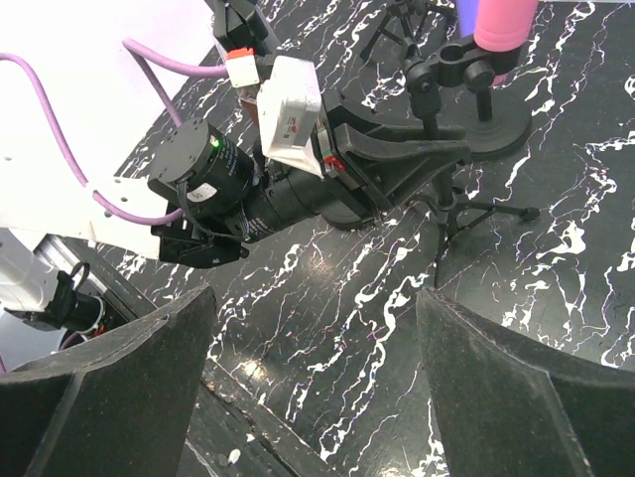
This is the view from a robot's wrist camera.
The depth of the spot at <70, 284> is 61.0 centimeters.
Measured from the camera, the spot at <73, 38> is 75.3 centimeters away.
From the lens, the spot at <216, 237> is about 34.3 centimeters away.
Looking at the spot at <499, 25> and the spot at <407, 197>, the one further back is the spot at <407, 197>.
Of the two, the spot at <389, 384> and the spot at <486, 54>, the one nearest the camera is the spot at <486, 54>.
